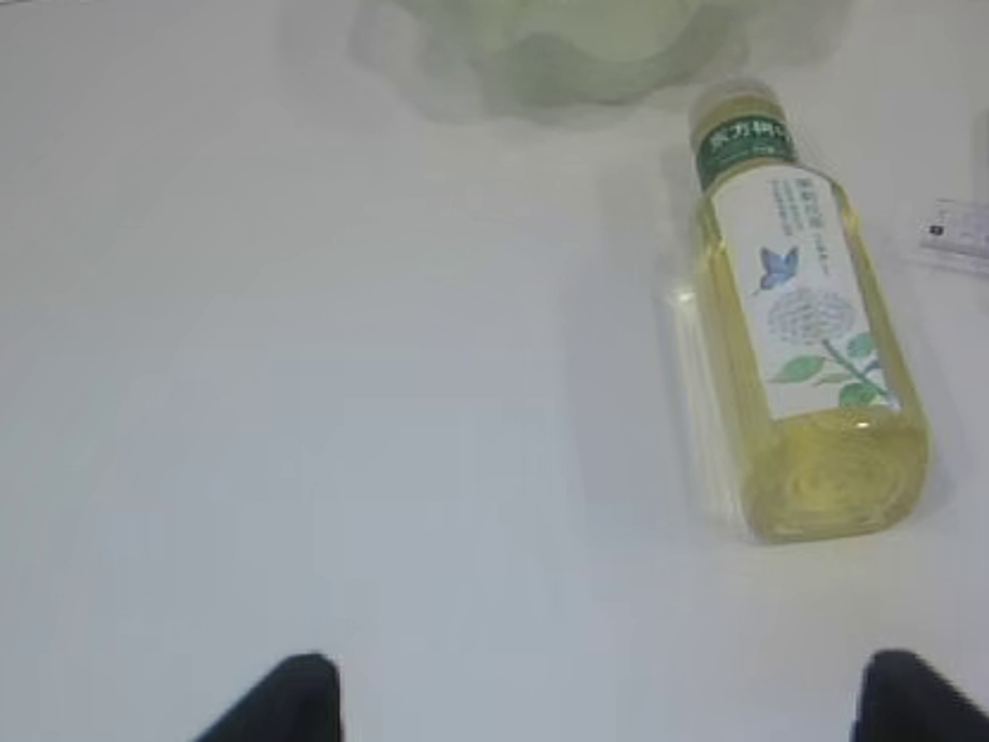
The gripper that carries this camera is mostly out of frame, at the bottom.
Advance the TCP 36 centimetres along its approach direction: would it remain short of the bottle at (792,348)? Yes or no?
No
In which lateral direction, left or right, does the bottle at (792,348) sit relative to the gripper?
Right
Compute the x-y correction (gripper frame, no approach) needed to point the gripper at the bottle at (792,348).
6.8 centimetres right, 4.2 centimetres down
